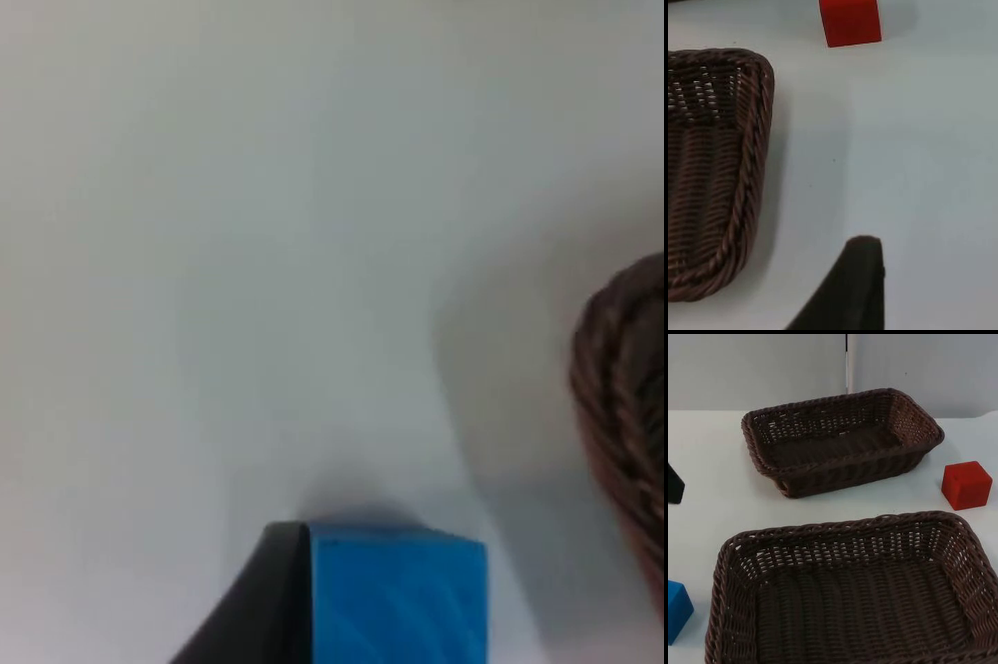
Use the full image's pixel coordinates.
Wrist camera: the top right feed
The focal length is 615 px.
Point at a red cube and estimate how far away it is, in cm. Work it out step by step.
Location: (849, 5)
Opposite edges: (820, 10), (876, 3)
Span in pixels = √((876 - 820)² + (10 - 3)²) = 56 px
Actual span ≈ 4.8 cm
Distance = focal length · actual span / span in pixels = 615 · 4.8 / 56 = 52.7 cm
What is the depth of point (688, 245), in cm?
42.3
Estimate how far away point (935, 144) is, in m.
0.48
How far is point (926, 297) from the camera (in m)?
0.40
